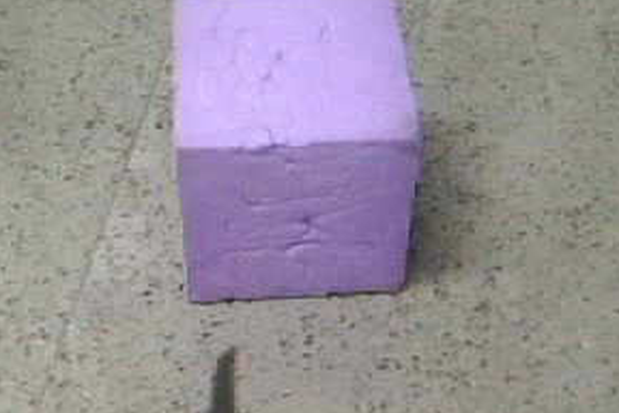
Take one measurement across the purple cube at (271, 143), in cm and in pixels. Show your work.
Physical size ≈ 5.7 cm
Opposite edges: (176, 148), (421, 137)
Size in the image = √((421 - 176)² + (148 - 137)²) = 245 px
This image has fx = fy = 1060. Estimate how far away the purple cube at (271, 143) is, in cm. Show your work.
Distance from the camera = focal length × physical size / size in the image = 1060 × 5.7 / 245 = 24.7 cm
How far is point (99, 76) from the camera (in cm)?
35.7
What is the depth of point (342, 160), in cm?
25.0
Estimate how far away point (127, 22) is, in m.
0.375
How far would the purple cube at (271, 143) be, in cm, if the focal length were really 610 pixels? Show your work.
Distance from the camera = focal length × physical size / size in the image = 610 × 5.7 / 245 = 14.2 cm
